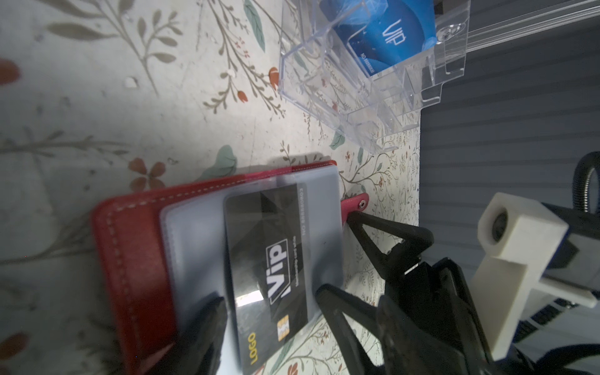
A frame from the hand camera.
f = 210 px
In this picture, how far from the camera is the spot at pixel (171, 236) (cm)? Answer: ~7.6 cm
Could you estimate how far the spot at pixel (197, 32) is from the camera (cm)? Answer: ~9.0 cm
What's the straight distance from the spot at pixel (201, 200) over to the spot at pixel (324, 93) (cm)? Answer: ~13.5 cm
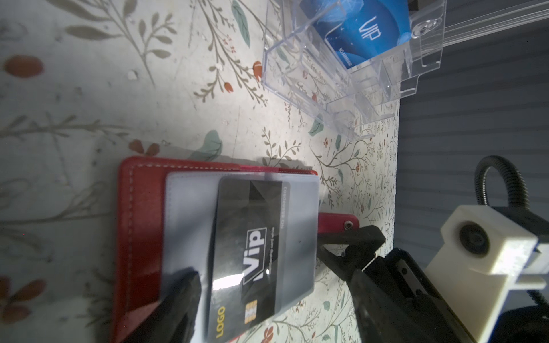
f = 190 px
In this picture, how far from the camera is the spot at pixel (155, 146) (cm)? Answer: ~8.5 cm
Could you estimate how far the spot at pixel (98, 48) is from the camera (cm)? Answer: ~7.0 cm
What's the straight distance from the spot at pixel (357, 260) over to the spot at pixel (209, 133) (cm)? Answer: ~18.3 cm
